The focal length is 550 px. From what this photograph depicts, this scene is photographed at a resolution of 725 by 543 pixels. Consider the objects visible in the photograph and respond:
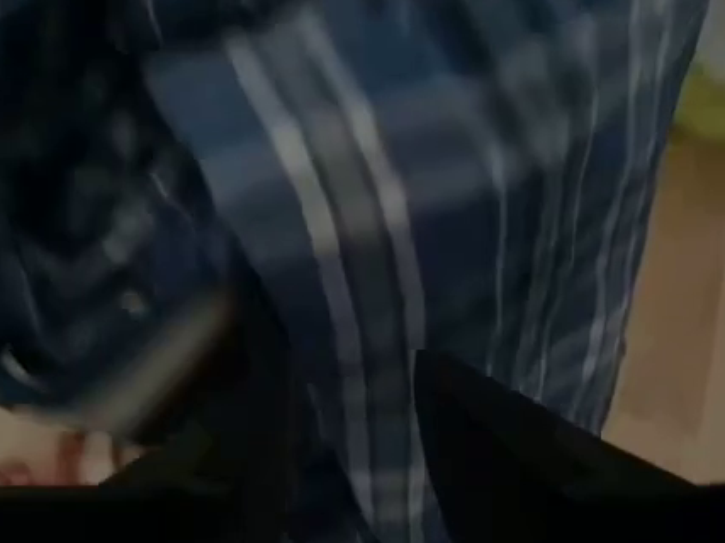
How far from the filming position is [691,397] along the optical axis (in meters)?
0.349

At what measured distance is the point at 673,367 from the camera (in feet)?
1.176

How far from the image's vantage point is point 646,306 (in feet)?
1.243

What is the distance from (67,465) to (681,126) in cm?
49.5

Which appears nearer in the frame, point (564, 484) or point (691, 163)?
point (564, 484)

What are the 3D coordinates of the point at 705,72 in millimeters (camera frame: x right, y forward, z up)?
(235, 404, 138)

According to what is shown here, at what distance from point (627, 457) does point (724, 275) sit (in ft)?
1.252

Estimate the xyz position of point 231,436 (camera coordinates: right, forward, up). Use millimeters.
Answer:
(-17, 68, -21)

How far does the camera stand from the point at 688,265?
39.3cm

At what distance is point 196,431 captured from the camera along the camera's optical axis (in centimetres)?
6.9

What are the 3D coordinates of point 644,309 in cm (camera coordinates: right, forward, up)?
(18.3, 37.8, -2.5)

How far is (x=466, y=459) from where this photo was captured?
83 mm

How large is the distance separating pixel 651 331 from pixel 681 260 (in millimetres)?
61

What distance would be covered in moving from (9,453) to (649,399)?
41.1 cm

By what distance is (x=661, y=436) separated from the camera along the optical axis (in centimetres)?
33.8

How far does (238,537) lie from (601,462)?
0.043m

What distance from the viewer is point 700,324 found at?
37.2cm

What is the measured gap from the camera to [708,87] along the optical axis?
1.363 feet

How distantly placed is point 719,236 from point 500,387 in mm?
388
